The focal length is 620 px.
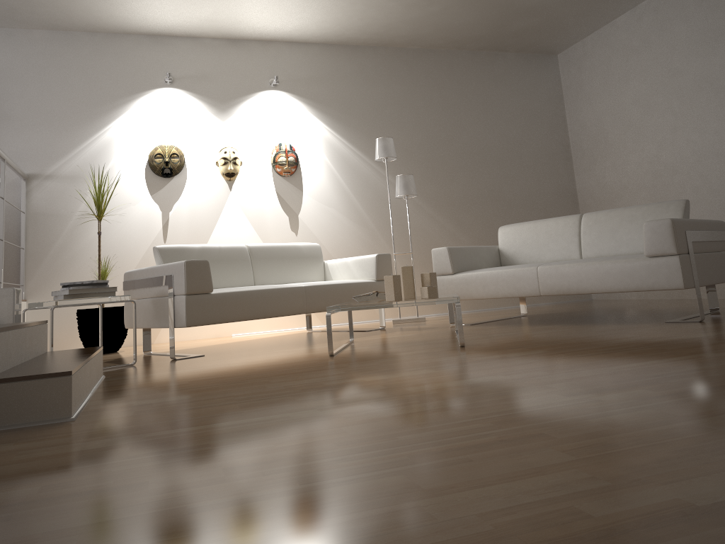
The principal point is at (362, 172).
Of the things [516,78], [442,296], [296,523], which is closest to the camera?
[296,523]

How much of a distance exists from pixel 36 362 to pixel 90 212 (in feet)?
10.2

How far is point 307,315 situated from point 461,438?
13.4 ft

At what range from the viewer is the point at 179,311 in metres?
3.68

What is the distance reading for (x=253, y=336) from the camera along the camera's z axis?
526cm

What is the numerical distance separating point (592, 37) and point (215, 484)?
645 centimetres

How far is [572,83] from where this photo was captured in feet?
22.9

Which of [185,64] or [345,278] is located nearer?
[345,278]

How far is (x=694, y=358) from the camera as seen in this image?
2.18m

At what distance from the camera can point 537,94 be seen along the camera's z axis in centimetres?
702

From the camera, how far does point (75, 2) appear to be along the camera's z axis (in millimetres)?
5067

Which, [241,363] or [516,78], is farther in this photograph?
[516,78]

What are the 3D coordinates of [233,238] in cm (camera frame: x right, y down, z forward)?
(-117, 60, 567)

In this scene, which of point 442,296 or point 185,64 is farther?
point 185,64

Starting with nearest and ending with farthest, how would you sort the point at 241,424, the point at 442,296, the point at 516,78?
the point at 241,424 < the point at 442,296 < the point at 516,78

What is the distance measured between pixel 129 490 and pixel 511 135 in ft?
20.0

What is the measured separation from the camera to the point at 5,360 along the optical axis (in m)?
2.19

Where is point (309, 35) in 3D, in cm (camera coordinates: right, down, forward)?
(-52, -135, 609)

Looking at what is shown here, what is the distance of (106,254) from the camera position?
531 cm

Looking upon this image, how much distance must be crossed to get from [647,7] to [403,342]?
4.22 m

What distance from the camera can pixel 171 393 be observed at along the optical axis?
2.36 metres

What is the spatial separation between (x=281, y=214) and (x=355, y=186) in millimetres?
791

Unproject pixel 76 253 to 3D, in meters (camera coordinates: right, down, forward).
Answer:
(-2.42, 0.68, 5.24)
